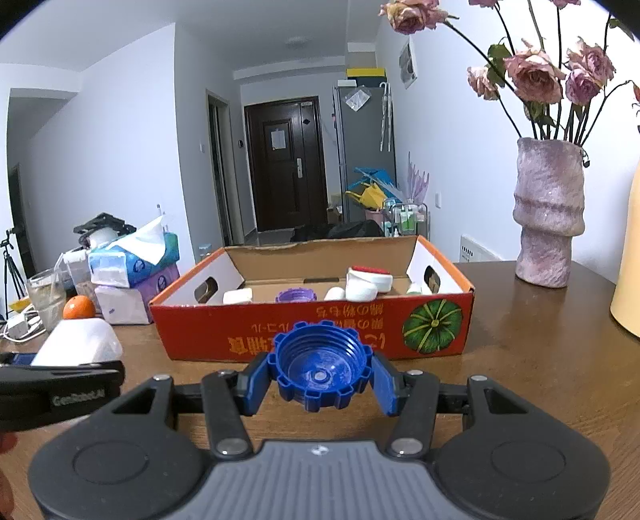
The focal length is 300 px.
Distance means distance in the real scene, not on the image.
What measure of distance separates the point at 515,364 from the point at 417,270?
8.61 inches

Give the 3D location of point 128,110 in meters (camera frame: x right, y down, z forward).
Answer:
(-1.877, -1.731, 2.046)

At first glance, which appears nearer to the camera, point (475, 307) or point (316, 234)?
point (475, 307)

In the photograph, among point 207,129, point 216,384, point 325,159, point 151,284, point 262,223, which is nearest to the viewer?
point 216,384

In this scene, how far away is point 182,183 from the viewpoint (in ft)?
7.881

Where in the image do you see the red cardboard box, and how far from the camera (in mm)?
(220, 330), 280 mm

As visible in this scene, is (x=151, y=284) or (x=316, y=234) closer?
(x=151, y=284)

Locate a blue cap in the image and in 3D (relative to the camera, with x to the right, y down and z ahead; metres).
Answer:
(320, 366), at (-0.001, 0.037, 0.140)

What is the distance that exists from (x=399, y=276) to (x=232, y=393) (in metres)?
0.420

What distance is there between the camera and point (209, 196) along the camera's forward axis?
10.067ft

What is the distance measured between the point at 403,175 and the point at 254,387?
2683 millimetres

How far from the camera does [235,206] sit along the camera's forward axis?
3.749m

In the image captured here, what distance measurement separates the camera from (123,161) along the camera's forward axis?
2241 mm

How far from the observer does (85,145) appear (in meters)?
2.134

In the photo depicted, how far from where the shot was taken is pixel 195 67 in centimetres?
234.2

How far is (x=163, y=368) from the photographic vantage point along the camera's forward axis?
29.3cm

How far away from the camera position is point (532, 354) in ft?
0.832

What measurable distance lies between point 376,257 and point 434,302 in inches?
9.00

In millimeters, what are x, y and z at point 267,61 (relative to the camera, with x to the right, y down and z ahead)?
(-788, -3320, 3362)
